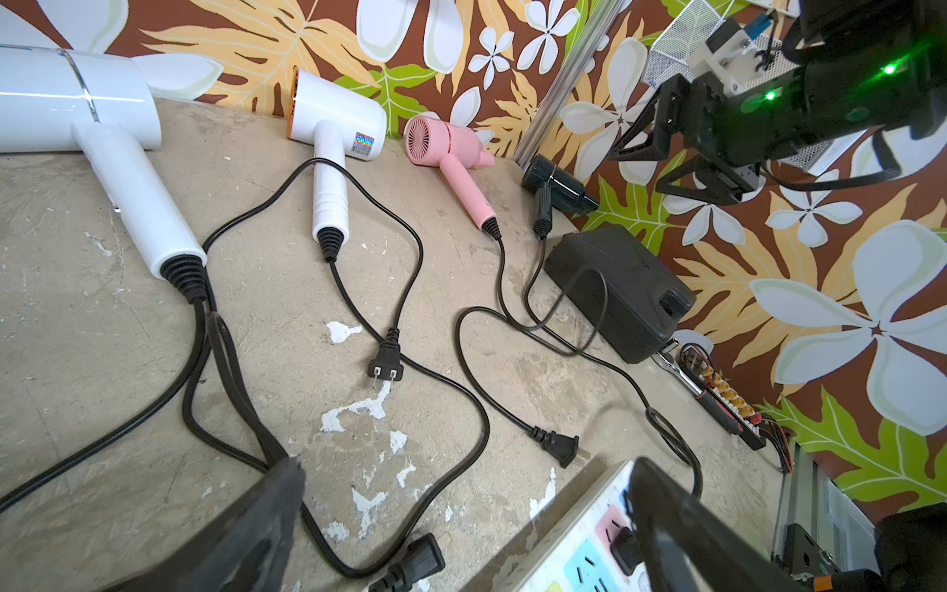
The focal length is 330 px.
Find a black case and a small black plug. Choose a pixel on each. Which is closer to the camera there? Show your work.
Black case: at (649, 299), depth: about 47.0 cm
Small black plug: at (386, 368), depth: about 26.4 cm
Depths: 26.4 < 47.0
Closer: small black plug
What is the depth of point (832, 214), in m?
0.48
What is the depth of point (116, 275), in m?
0.23
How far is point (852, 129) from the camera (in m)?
0.23
